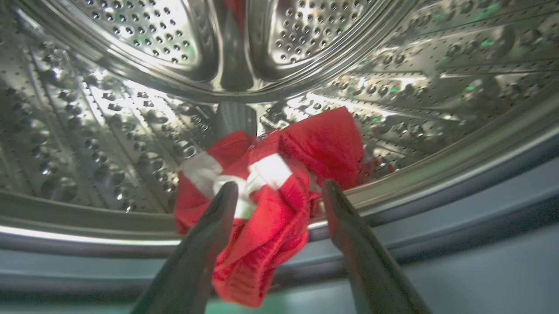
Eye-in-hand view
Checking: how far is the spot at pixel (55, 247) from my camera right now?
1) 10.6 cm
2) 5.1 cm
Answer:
1
